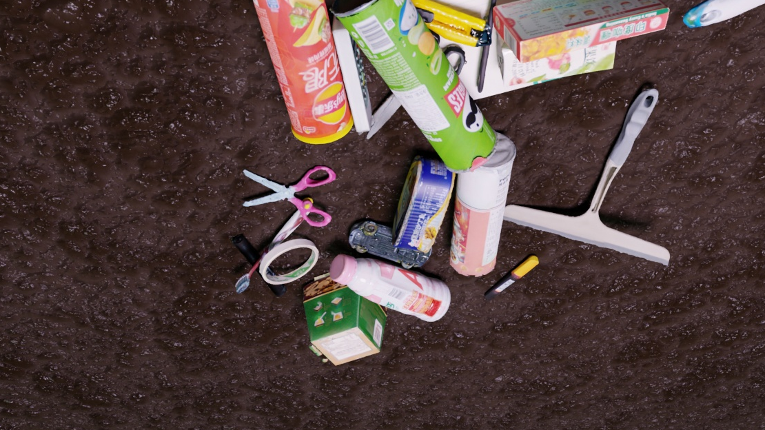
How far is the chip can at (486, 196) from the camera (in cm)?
84.9
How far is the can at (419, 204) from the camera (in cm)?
83.4
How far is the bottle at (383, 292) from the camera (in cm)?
93.8
